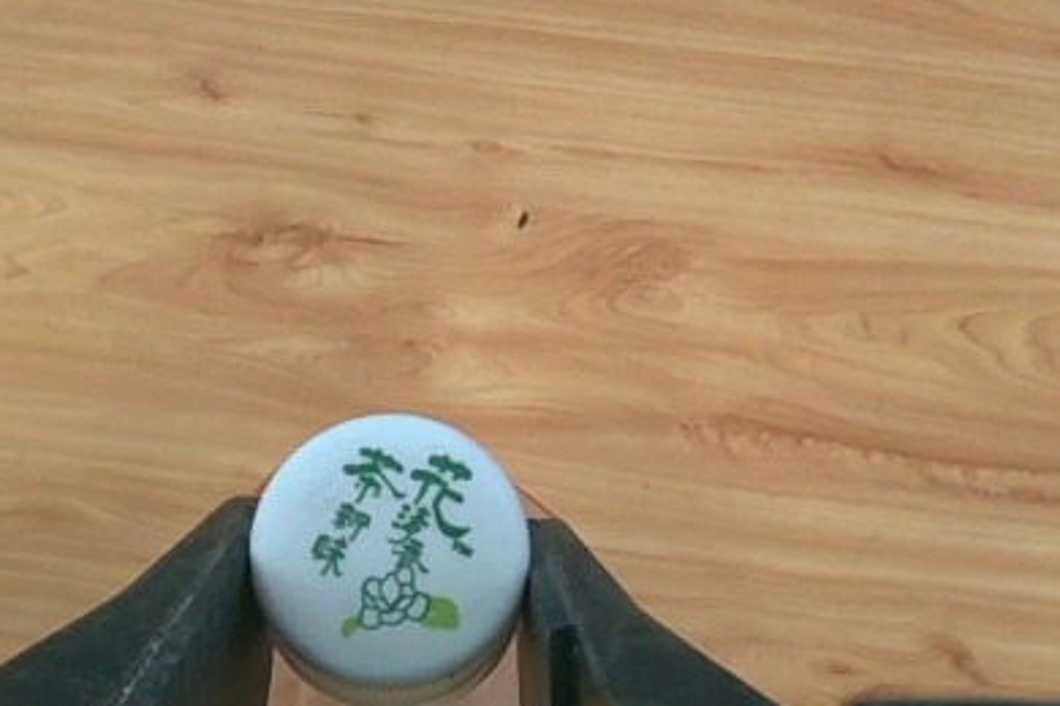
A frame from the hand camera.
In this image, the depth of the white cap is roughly 12.3 centimeters.
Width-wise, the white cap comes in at 2.9 centimeters.
